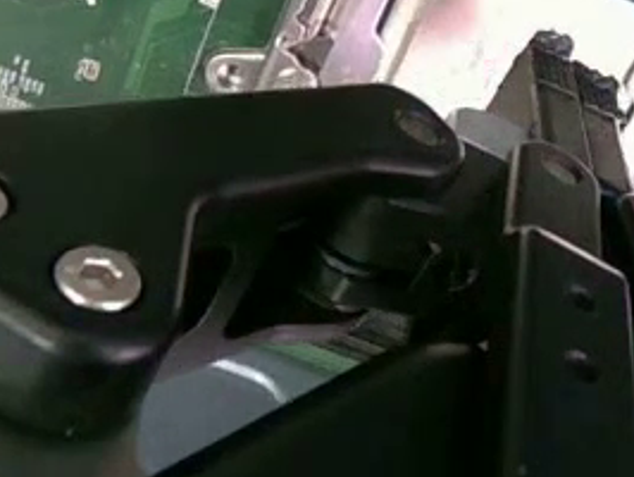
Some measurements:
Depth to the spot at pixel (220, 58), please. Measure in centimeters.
18.7 centimeters

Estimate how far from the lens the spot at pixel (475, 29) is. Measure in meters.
0.168 meters

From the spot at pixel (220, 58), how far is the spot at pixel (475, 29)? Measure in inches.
2.0 inches

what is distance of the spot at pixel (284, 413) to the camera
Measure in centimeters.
7.7 centimeters

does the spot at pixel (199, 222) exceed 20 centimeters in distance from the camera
no

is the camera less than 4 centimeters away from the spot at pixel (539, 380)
no

